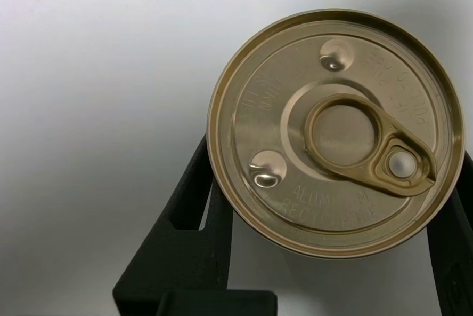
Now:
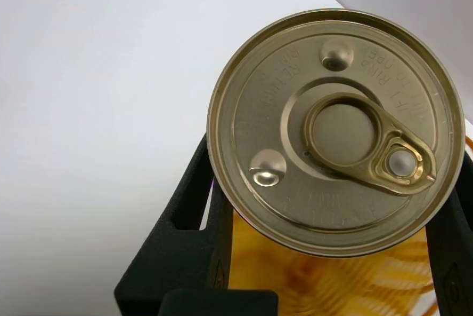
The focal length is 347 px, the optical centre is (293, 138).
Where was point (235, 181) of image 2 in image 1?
moved
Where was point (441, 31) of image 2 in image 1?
out of view
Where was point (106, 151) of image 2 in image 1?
out of view
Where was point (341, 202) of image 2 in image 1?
moved
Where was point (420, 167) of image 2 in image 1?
moved
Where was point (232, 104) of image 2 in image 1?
moved
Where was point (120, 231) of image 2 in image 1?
out of view
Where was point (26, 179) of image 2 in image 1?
out of view
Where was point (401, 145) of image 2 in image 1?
moved
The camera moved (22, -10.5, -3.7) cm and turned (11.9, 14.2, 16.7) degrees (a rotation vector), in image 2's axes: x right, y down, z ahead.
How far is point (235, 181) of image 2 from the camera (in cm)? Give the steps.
In image 1: it moved, so can't triangulate
Depth ~ 8.9 cm
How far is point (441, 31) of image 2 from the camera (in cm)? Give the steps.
In image 1: out of view, so can't triangulate
Depth ~ 23.2 cm
